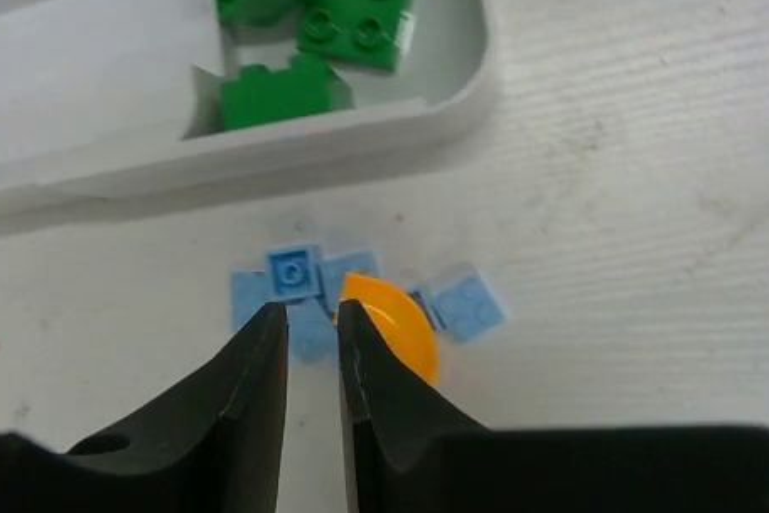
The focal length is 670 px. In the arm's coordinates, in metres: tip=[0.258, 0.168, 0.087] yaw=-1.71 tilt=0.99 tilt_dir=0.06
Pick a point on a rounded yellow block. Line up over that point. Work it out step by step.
Rounded yellow block: at (393, 313)
Where the gripper would land: (378, 307)
Offset right in the image ≈ 0.008 m
Offset up in the image ≈ -0.001 m
Image right, in the arm's axes = (cos(yaw), sin(yaw)) = (cos(-1.71), sin(-1.71)) = (-0.139, -0.990)
Image up, in the arm's axes = (-sin(yaw), cos(yaw)) = (0.990, -0.139)
Move = offset right × image right + offset up × image up = 0.008 × (-0.139, -0.990) + (-0.001) × (0.990, -0.139) = (-0.002, -0.008) m
New position = tip + move = (0.258, 0.168) + (-0.002, -0.008) = (0.256, 0.160) m
Length of the move = √((-0.002)² + (-0.008)²) = 0.008 m
Lined up already (within 0.02 m)? 0.008 < 0.02, so yes
